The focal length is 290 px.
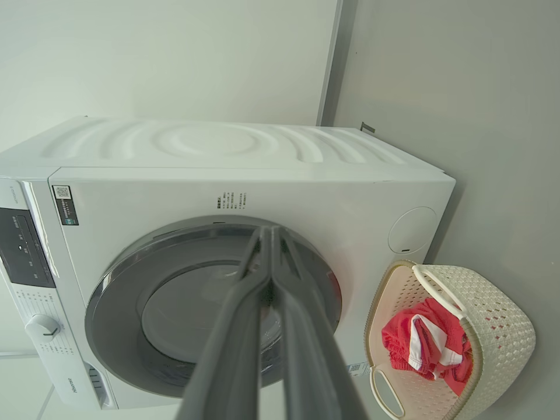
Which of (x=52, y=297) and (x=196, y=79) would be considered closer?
(x=52, y=297)

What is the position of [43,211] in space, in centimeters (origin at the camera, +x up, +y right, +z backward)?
(-0.1, -32.9, -37.5)

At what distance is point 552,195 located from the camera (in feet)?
1.332

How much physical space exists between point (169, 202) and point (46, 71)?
0.741m

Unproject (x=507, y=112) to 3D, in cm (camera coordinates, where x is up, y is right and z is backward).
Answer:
(14.7, 34.2, -45.5)

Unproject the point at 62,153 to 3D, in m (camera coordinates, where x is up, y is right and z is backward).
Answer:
(0.092, -0.349, -0.442)

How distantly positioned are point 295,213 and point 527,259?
359mm

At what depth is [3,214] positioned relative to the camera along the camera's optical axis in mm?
369

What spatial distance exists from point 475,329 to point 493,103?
0.348 meters

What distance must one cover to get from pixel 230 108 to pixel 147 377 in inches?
31.01

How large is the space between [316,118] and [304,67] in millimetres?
159

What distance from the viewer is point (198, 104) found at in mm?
920

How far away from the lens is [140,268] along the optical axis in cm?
41.1

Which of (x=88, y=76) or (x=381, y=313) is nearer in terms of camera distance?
(x=381, y=313)

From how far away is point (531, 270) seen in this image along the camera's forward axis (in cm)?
43.9

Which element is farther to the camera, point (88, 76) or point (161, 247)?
point (88, 76)

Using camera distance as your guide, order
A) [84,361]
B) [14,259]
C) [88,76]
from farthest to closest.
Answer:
1. [88,76]
2. [84,361]
3. [14,259]

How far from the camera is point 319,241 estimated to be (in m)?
0.507

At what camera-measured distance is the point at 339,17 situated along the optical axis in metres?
0.886

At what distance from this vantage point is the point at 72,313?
1.496 ft

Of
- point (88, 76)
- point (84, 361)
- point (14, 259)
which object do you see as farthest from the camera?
point (88, 76)

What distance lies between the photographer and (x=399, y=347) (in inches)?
19.93

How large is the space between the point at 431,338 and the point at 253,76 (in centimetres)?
83.3
